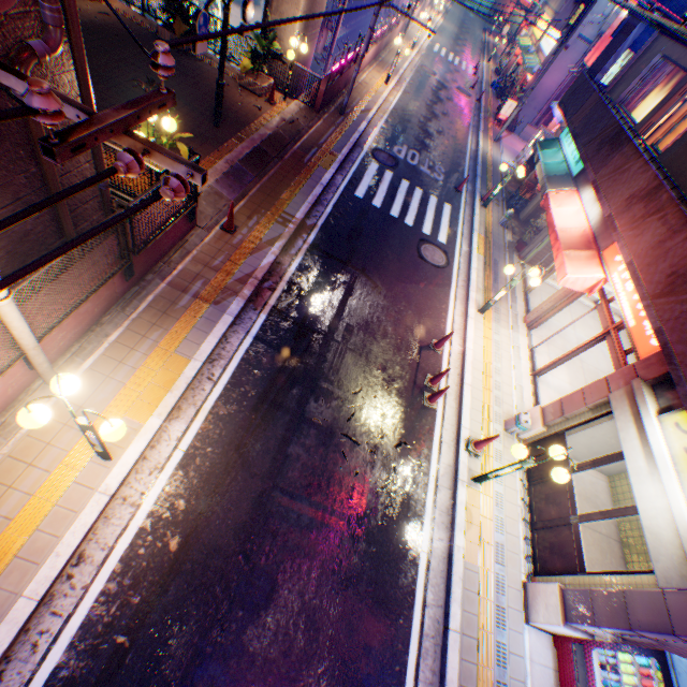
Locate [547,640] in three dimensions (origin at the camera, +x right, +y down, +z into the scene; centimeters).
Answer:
(398, 578, 669)

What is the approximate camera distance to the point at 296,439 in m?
7.21

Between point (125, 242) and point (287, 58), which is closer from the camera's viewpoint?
point (125, 242)

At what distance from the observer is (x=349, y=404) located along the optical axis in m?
8.14

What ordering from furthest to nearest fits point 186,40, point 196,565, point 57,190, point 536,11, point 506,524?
point 536,11
point 506,524
point 57,190
point 196,565
point 186,40

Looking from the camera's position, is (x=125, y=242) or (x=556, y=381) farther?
(x=556, y=381)

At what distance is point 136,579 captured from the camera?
5.16 m

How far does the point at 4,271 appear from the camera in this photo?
612 cm

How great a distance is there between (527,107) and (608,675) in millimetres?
29856

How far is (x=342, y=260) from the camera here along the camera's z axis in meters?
10.9

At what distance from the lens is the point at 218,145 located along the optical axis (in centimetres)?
1103

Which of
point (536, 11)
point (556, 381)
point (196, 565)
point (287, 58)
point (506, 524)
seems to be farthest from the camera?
point (536, 11)

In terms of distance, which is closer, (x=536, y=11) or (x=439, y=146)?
(x=439, y=146)

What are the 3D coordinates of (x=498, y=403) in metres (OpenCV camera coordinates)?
(4.38, 1.68, 9.70)

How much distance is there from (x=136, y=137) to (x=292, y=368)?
625cm

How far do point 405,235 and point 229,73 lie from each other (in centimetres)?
975

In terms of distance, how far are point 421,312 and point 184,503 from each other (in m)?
8.12

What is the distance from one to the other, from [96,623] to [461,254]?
1416cm

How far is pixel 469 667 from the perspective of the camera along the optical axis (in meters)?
5.96

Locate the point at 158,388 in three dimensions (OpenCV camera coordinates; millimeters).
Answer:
(-3521, 847, 6531)

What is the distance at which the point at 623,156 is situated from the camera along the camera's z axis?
893 centimetres

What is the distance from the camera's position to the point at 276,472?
671 cm

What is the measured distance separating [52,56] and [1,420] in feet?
17.8
